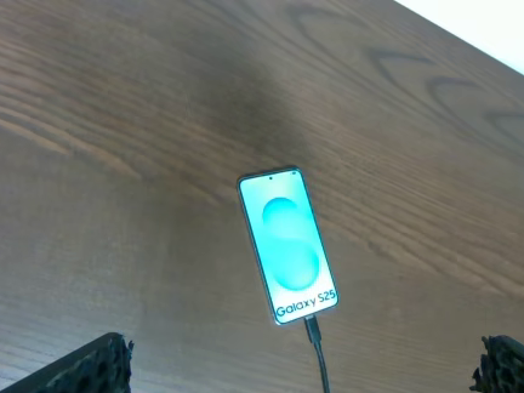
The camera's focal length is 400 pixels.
I want to know how far the phone at (290, 250) is from the camera. Measure in cm. Round it. 39 cm
Is the phone at (290, 250) more than 2.9 cm in width? (Y/N) Y
Along its longest axis, how long is the phone at (290, 250)? Measure in cm. Round it. 15 cm
